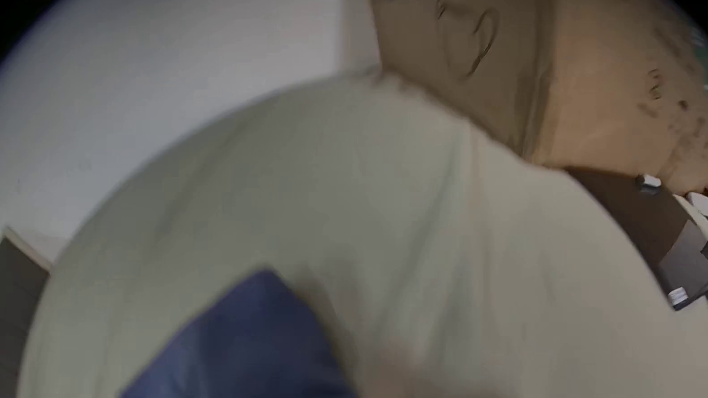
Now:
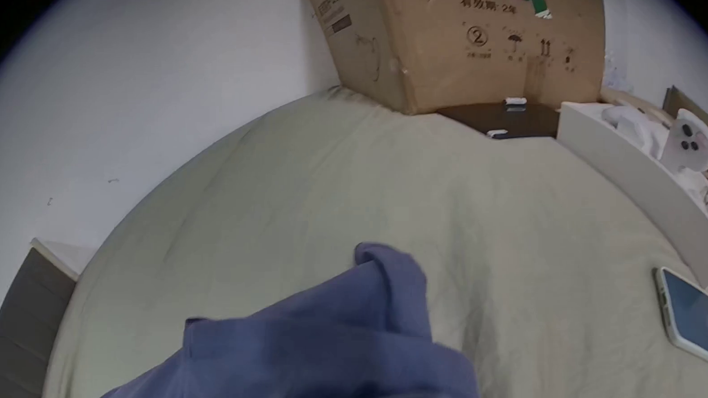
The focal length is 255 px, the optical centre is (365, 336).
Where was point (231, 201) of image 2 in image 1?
[168, 326]
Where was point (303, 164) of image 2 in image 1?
[323, 275]
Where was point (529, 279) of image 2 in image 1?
out of view
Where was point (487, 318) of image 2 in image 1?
out of view
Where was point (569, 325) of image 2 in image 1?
out of view
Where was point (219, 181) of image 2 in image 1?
[166, 228]
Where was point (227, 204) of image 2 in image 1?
[162, 334]
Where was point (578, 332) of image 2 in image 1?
out of view
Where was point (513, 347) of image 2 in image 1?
out of view
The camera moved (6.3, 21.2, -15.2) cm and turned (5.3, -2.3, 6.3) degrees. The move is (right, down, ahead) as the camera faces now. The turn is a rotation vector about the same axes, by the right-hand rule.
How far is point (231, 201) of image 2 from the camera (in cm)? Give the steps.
Match in image 1: (168, 326)
Lens distortion: too large to triangulate
Estimated depth ≈ 29.5 cm
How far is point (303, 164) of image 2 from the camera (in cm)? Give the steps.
Match in image 1: (323, 275)
Lens distortion: too large to triangulate
Estimated depth ≈ 28.4 cm
